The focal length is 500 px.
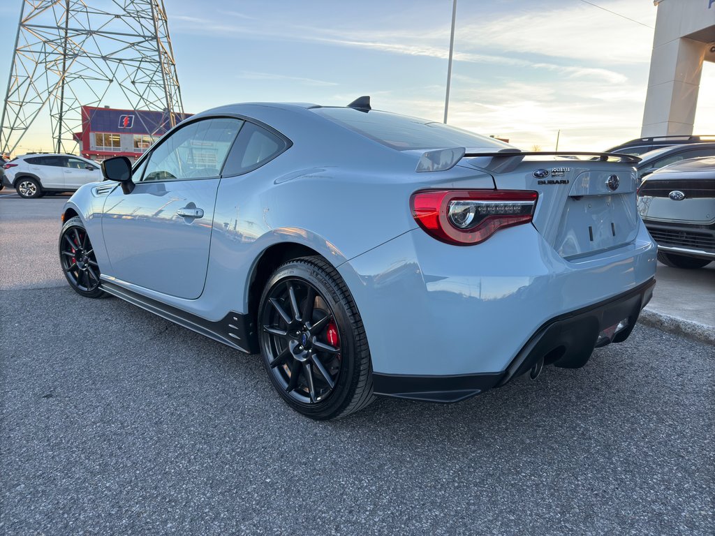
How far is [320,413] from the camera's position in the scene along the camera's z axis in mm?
2283

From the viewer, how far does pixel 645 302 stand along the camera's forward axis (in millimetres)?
2506

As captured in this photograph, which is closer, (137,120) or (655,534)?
(655,534)

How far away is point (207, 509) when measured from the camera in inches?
69.9

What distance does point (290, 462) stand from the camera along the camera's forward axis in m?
2.05

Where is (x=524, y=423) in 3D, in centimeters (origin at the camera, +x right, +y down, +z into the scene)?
(78, 73, 235)

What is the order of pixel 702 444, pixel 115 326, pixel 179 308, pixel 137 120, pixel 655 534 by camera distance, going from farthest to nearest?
1. pixel 137 120
2. pixel 115 326
3. pixel 179 308
4. pixel 702 444
5. pixel 655 534

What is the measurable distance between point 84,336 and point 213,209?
1.58 m

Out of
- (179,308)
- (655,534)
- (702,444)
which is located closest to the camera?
(655,534)

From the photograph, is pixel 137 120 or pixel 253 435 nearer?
pixel 253 435

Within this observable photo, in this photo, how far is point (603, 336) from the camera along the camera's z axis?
2262 millimetres

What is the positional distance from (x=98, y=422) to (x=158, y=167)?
1726mm

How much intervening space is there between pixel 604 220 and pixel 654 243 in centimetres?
53

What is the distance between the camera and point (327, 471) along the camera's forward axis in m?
2.00

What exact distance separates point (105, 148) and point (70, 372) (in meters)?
48.7

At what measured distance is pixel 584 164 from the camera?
2.12 meters

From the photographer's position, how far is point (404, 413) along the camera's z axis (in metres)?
2.45

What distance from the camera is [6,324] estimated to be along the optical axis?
3.65 m

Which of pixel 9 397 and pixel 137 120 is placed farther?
pixel 137 120

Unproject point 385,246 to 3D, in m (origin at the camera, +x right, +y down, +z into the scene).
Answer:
(0.11, -0.08, 1.88)

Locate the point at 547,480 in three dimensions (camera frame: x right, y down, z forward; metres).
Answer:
(0.73, 0.82, 1.94)

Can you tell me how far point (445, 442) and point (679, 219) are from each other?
3.66 m

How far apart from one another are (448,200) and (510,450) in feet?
3.67
